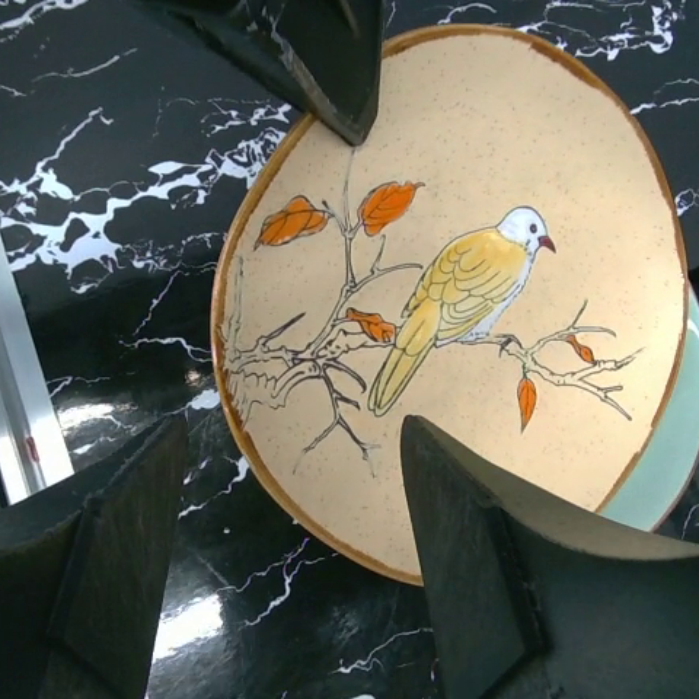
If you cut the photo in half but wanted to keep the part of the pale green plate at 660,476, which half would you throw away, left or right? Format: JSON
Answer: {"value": "left"}
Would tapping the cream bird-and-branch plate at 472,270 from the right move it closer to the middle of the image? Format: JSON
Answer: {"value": "yes"}
